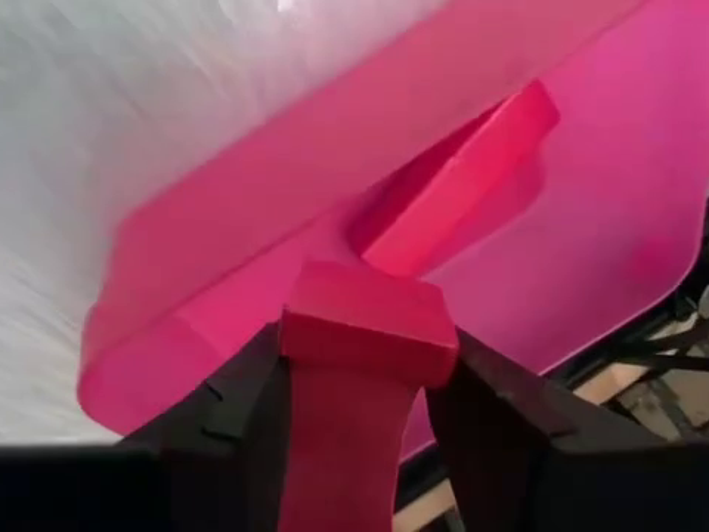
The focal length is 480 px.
the red tray at x=579, y=222 depth from viewpoint:
21.9 centimeters
point x=367, y=172 or the red block at x=362, y=364 farther away:
point x=367, y=172
depth of point x=402, y=334:
8.3 centimeters
measured distance the red tray at x=579, y=222 to the red block at x=362, y=364:
16.9 centimeters
point x=486, y=235 depth value:
23.8 centimeters
depth at point x=480, y=277:
23.8 centimeters
